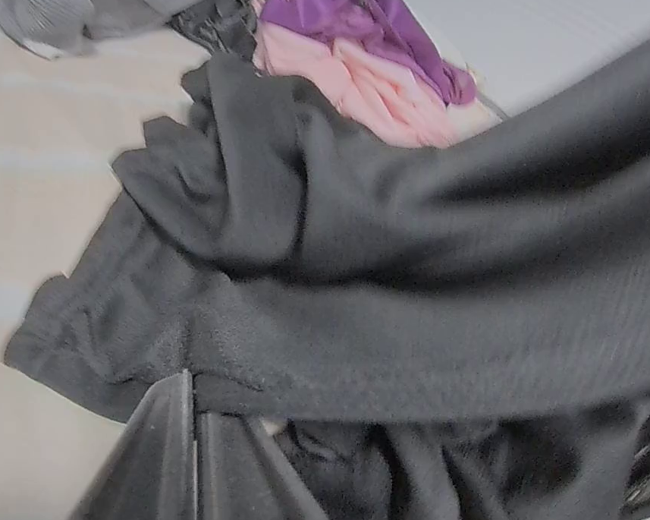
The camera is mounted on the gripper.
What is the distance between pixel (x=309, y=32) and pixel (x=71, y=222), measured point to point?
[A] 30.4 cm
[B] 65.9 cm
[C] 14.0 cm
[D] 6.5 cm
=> A
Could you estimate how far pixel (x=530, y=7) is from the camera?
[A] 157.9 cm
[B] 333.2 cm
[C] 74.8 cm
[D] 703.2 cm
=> C
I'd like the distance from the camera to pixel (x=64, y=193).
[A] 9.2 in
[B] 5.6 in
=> B
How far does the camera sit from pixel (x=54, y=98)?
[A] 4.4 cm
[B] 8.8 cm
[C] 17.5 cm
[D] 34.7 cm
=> C
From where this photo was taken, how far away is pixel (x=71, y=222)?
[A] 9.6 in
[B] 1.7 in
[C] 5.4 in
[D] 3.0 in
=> C
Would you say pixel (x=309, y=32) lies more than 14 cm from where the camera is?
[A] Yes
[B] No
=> A
